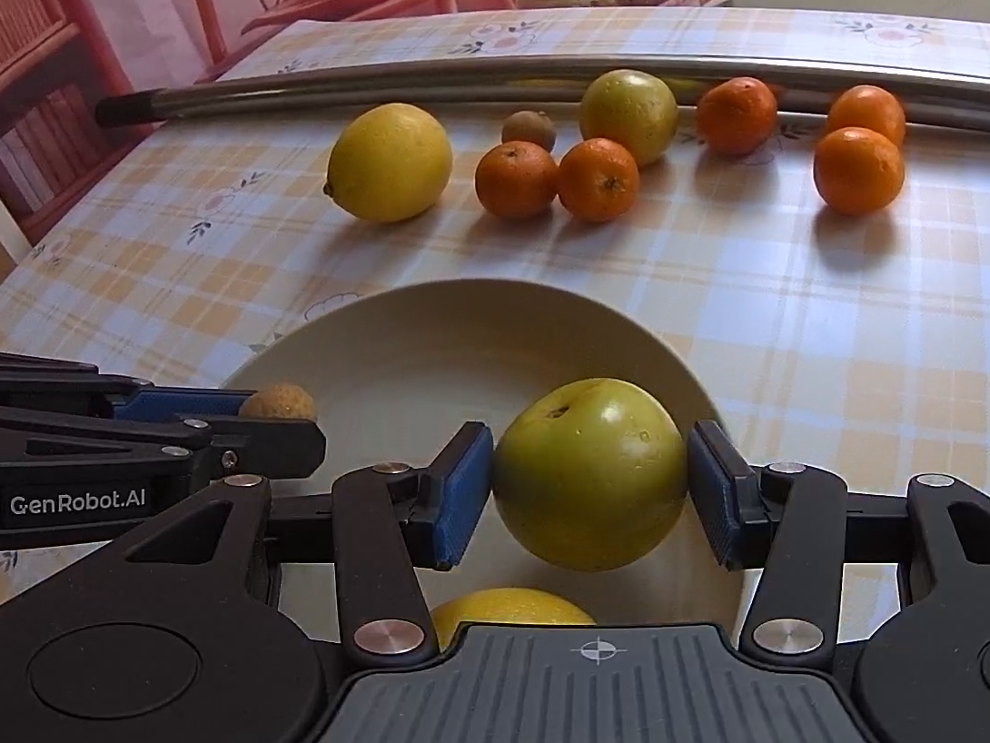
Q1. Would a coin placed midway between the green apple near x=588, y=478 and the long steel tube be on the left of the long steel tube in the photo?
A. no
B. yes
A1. B

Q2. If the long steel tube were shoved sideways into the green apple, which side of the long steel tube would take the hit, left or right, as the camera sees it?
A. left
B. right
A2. A

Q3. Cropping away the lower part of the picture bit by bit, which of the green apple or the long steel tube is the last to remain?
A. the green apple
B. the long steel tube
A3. B

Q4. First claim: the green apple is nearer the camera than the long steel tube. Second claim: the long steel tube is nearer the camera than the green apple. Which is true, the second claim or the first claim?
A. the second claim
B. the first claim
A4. B

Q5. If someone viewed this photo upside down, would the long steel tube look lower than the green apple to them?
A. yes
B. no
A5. A

